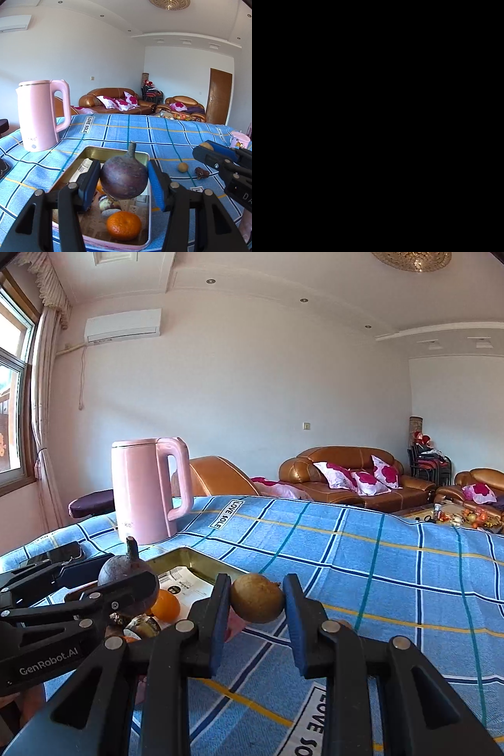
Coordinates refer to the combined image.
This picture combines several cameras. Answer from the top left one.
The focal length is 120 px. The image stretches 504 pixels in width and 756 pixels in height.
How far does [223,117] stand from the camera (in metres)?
3.117

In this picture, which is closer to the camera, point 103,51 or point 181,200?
point 181,200

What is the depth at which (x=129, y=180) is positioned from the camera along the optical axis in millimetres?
95

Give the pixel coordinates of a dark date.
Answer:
[201,172]

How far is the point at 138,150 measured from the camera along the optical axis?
1.133 feet

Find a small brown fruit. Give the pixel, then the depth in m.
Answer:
(182, 167), 0.255 m

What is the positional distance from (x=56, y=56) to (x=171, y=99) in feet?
11.467

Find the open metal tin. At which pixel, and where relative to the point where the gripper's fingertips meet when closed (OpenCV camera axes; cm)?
(116, 152), offset (-1.9, 1.8, 13.7)

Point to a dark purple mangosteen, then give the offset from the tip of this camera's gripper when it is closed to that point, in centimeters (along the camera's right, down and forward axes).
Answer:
(124, 179), offset (0.2, 0.4, -3.4)

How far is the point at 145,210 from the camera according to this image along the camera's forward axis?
0.523 feet

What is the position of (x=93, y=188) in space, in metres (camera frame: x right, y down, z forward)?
(-0.026, 0.050, 0.083)

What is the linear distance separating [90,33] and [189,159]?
3129 mm

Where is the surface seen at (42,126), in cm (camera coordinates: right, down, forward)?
(-24.9, -0.3, 28.8)

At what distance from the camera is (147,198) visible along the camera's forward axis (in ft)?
0.611

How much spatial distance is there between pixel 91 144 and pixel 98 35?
3.127m

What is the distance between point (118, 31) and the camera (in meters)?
2.777

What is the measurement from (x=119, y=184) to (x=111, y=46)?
3534mm

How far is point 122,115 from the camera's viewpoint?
500mm

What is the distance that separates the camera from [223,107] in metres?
3.052

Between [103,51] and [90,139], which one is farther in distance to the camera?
[103,51]

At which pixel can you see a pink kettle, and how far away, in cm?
[40,115], 27.8 cm

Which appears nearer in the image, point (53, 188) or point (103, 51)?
point (53, 188)
